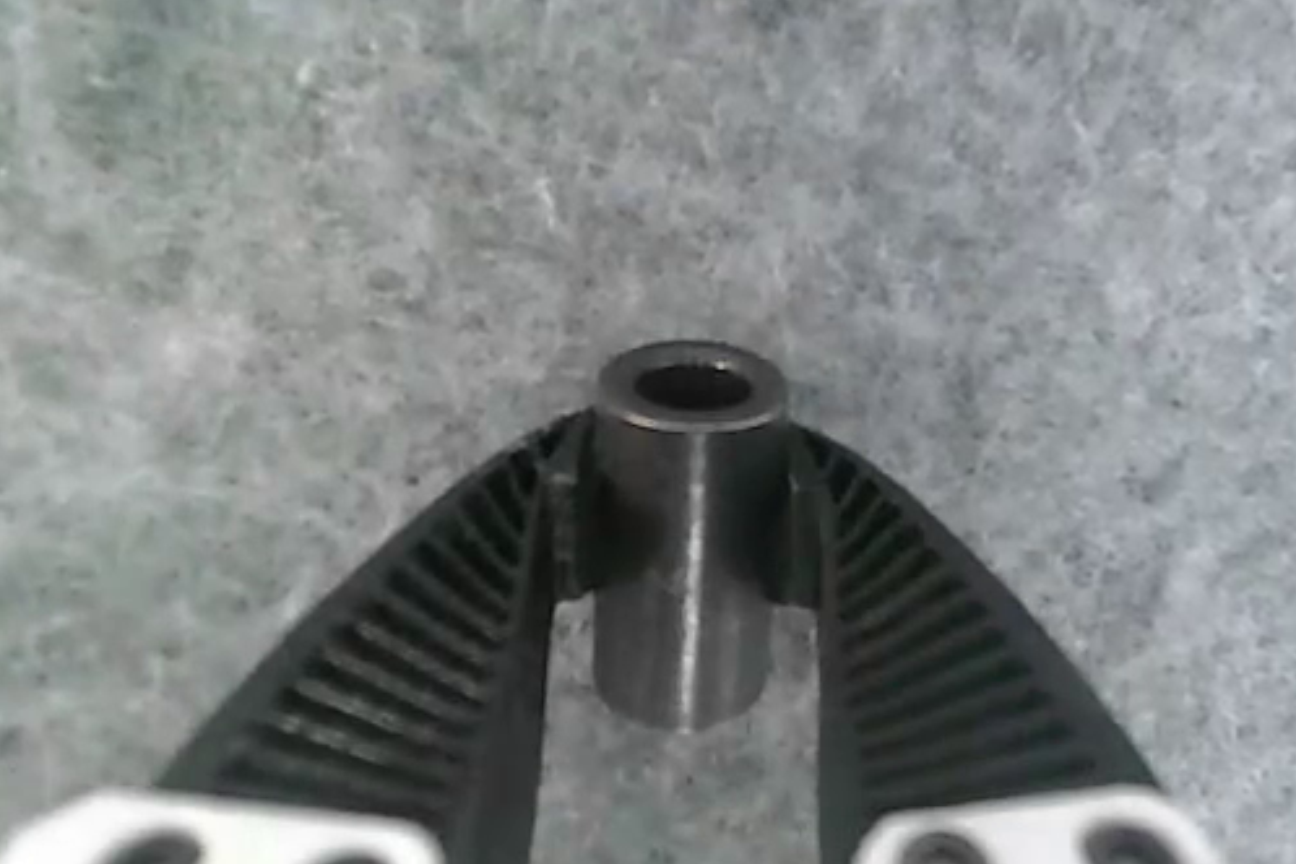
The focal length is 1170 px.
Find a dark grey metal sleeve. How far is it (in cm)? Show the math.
Pixel: (688, 415)
Endpoints: (690, 342), (690, 727)
Span in the image = 727 − 342 = 385 px
True span ≈ 3.9 cm
Distance from the camera = focal length × true span / span in the image = 1170 × 3.9 / 385 = 11.9 cm
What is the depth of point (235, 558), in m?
0.126
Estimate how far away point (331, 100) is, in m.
0.124
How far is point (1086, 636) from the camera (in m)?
0.137
